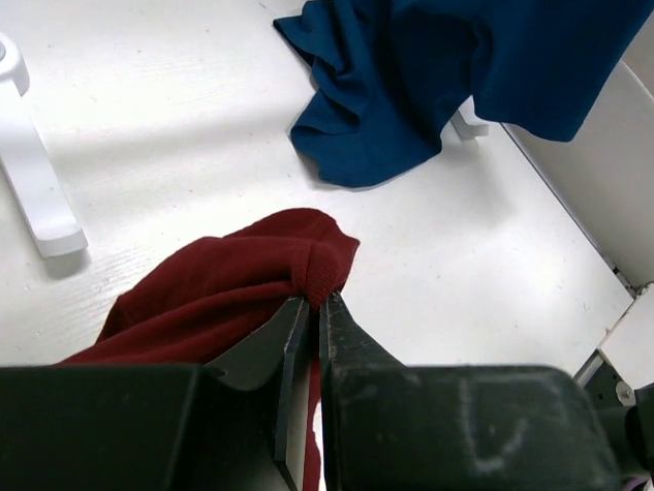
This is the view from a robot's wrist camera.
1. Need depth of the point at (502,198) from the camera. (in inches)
21.0
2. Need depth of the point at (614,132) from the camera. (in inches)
21.5
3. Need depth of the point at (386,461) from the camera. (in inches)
1.1
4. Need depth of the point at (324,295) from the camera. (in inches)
5.3
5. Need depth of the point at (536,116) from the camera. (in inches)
17.0
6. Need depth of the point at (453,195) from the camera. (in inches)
19.7
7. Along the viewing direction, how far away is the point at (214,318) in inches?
6.1
